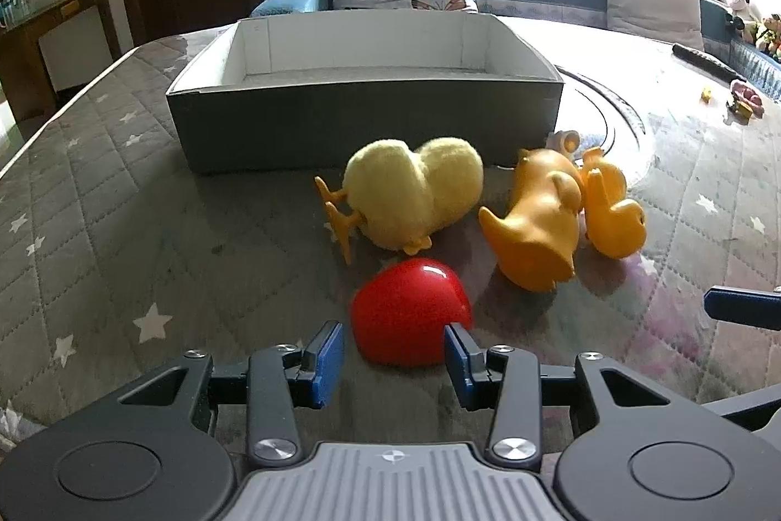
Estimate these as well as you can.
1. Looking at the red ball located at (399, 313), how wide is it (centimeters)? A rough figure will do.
6 centimeters.
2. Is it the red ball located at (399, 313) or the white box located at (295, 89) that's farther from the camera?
The white box.
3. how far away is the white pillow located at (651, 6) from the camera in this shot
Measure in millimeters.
1546 millimeters.
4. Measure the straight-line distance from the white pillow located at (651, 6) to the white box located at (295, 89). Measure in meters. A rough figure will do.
2.15 meters.
